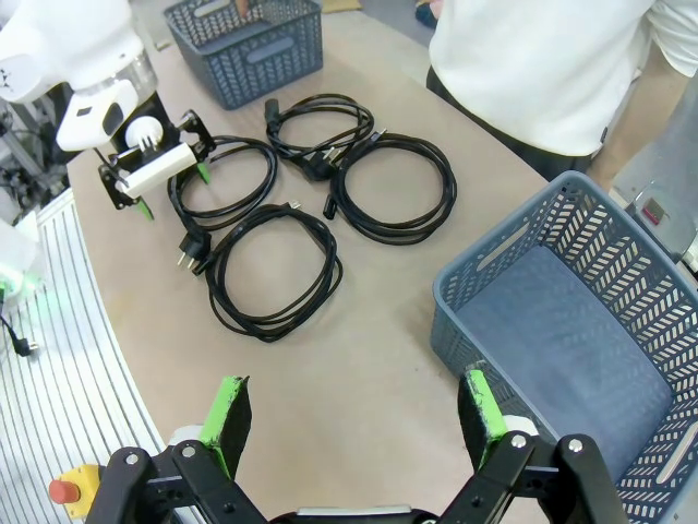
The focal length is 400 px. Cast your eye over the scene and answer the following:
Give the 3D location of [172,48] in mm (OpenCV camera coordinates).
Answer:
(-414, -520, 759)

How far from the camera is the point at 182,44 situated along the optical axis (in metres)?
0.585

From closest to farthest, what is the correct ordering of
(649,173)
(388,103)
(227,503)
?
(227,503) < (388,103) < (649,173)

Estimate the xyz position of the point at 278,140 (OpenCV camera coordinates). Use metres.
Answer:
(-0.102, -0.187, 0.541)

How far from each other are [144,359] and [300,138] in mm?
382

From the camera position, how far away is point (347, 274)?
0.460 meters

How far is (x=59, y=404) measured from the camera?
53.8cm

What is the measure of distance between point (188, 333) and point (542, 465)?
42.8 centimetres

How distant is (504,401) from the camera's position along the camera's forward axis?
30.1 cm

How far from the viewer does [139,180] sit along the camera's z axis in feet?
1.074

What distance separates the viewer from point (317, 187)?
524 mm

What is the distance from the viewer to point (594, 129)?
0.492 meters

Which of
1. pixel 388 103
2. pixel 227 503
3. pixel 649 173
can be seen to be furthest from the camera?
pixel 649 173

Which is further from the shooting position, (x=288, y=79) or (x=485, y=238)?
(x=288, y=79)

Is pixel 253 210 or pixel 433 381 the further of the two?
pixel 253 210

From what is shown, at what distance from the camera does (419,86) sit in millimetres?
617

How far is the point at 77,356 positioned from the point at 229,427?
65.8cm

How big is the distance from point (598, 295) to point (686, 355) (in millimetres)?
137

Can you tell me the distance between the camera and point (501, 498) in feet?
0.237

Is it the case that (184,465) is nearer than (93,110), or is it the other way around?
(184,465)

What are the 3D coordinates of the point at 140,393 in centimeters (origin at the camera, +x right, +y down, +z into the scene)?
(-24.8, 14.5, 40.8)

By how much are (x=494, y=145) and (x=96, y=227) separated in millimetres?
621

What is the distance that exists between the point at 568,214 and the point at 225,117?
1.776 ft
